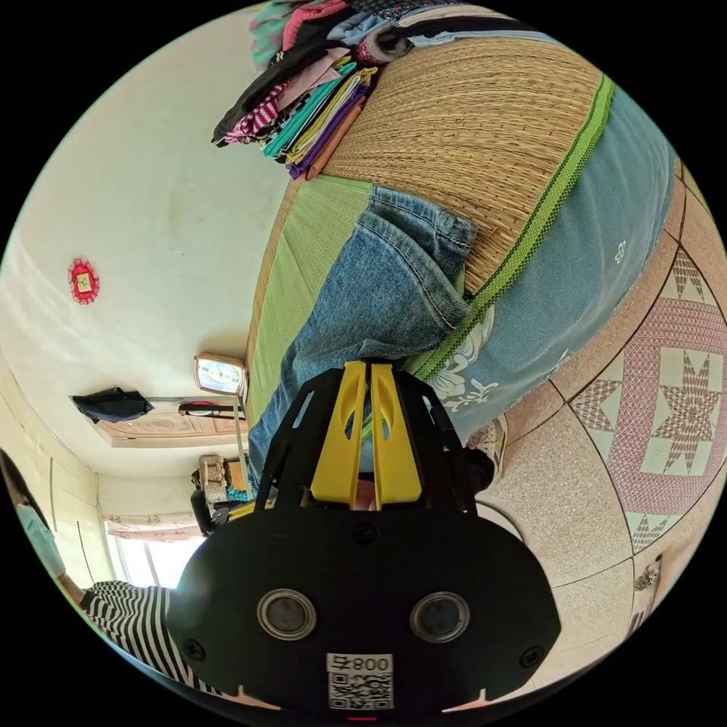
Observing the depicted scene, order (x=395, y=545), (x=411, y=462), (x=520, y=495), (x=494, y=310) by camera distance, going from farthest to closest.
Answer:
(x=520, y=495) → (x=494, y=310) → (x=411, y=462) → (x=395, y=545)

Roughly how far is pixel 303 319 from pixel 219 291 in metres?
0.88

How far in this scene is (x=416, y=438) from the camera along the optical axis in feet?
0.25

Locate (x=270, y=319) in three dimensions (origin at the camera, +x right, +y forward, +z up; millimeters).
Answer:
(-344, 714, 184)

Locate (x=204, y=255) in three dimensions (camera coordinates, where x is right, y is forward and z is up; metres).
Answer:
(-0.768, 0.755, 0.546)

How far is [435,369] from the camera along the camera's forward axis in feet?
0.53

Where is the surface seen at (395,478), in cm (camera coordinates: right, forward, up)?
(1.0, 6.4, -3.5)

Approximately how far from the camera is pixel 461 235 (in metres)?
0.12

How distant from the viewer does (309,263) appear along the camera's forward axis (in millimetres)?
403

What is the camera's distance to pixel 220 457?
223.4cm

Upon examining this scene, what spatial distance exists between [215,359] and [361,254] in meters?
1.34

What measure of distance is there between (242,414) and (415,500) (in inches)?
67.13

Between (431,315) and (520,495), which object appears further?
(520,495)

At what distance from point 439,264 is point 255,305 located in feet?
3.64

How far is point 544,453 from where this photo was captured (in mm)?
464

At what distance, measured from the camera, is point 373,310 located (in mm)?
213

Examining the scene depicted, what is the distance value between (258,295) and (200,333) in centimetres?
50.2

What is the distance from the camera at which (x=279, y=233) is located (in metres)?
0.70

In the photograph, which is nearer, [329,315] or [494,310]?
[494,310]

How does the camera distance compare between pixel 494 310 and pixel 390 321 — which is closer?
pixel 494 310

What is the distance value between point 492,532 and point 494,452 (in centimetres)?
64.2

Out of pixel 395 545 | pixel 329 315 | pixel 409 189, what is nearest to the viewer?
pixel 395 545

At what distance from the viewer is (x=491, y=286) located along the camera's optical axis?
0.396ft
